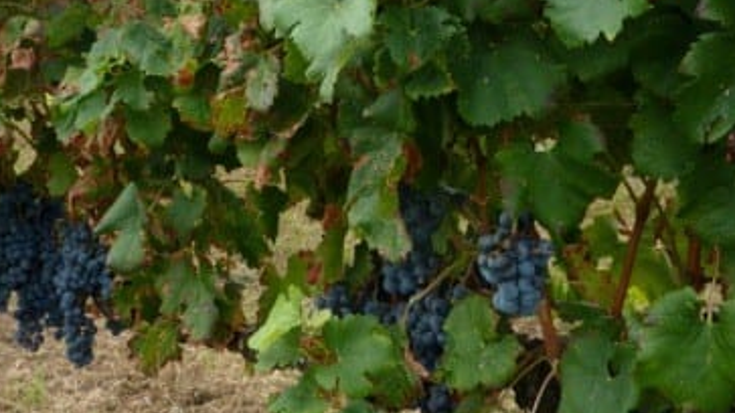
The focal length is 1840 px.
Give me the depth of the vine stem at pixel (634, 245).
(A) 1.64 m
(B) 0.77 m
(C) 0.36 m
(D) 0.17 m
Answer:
A
